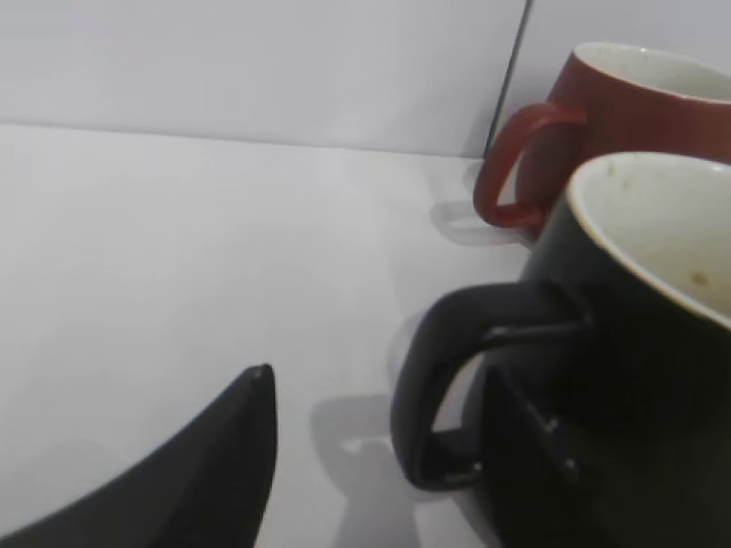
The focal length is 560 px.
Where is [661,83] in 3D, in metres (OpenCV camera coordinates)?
(0.145, -0.084, 0.279)

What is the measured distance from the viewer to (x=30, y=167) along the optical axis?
265 millimetres

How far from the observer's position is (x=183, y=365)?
0.178 m

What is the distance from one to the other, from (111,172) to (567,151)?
0.695ft

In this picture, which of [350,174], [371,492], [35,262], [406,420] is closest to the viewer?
[406,420]

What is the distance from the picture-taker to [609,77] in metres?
0.228

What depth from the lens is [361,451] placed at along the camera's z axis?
0.161m

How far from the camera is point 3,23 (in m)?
0.277

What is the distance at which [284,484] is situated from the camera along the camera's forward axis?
0.149 m

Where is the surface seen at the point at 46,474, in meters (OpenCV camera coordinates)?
(-0.080, 0.055, 0.143)

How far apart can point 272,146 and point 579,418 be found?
24.5 centimetres

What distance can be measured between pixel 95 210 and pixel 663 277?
22.0 centimetres

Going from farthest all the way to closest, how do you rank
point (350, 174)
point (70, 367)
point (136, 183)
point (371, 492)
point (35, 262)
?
point (350, 174)
point (136, 183)
point (35, 262)
point (70, 367)
point (371, 492)

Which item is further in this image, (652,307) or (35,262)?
(35,262)

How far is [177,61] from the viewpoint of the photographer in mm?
299

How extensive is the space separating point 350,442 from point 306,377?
28 millimetres

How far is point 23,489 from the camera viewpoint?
0.139 metres

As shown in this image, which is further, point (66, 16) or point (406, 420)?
point (66, 16)

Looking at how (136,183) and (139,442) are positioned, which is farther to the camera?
(136,183)

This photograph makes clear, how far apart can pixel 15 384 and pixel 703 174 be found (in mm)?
202

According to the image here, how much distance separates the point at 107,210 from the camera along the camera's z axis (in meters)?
0.245

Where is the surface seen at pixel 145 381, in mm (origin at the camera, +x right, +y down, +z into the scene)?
(-67, 39, 171)
